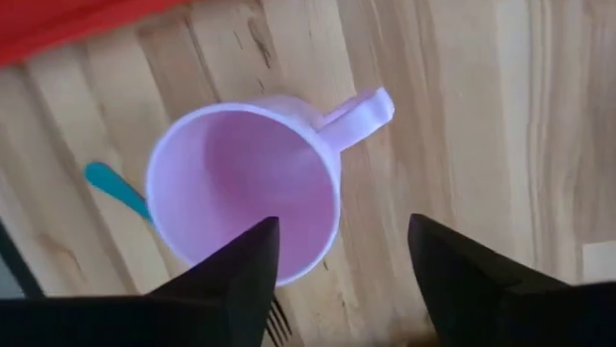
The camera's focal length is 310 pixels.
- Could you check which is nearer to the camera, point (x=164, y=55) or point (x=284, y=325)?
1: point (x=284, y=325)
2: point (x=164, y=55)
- 2: point (x=164, y=55)
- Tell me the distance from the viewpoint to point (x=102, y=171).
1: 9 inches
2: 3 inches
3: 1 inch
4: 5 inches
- 1: 9 inches
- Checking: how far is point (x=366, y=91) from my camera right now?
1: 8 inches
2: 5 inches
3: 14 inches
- 1: 8 inches
